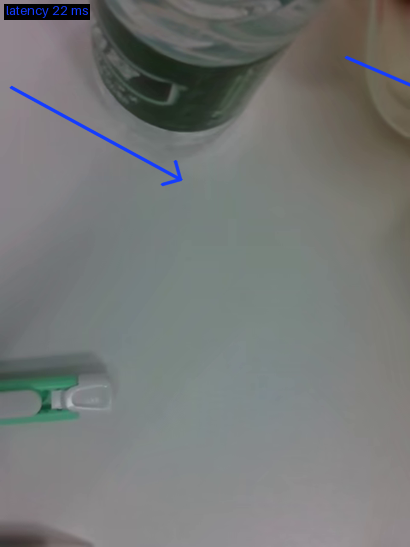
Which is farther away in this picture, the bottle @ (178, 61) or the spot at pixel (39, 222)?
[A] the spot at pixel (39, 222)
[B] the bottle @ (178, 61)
A
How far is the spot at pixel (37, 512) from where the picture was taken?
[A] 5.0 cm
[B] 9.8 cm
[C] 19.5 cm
C
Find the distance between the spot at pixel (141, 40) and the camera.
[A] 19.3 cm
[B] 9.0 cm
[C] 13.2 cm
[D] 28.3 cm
C
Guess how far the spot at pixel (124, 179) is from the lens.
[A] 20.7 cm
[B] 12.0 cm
A
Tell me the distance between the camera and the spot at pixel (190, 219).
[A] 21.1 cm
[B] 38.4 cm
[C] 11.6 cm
A
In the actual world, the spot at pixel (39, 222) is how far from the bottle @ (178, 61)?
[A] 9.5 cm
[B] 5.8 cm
A
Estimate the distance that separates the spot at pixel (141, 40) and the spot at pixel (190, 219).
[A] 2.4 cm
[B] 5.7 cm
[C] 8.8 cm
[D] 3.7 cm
C
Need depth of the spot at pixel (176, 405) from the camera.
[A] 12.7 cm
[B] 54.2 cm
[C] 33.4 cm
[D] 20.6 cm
D
